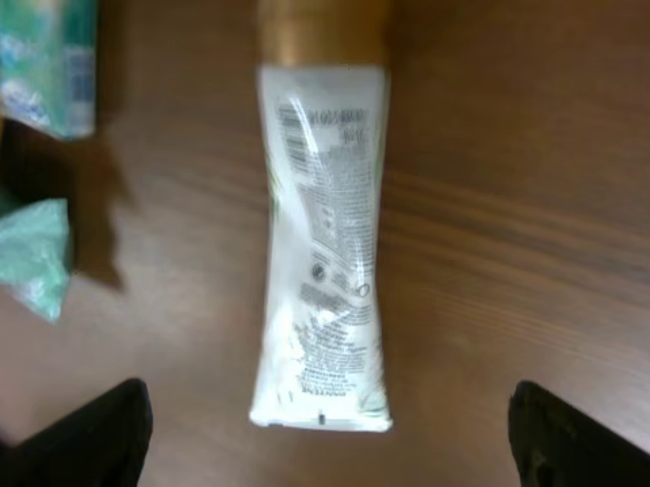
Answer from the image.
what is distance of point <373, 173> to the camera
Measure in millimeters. approximately 173 mm
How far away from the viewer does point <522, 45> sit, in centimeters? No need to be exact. approximately 17 cm
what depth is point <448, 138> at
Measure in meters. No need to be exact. approximately 0.19 m
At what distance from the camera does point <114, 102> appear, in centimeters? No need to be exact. approximately 25 cm
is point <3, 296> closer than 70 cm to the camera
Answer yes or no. yes
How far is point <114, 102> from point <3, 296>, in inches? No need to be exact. approximately 9 in
